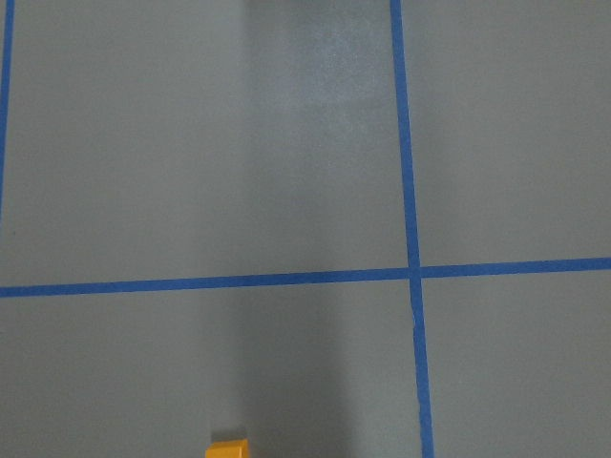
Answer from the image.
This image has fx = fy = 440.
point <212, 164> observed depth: 16.4 inches
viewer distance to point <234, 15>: 17.0 inches
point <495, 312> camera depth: 14.6 inches
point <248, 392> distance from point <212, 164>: 8.3 inches
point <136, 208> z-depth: 16.5 inches
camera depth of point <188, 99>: 16.8 inches
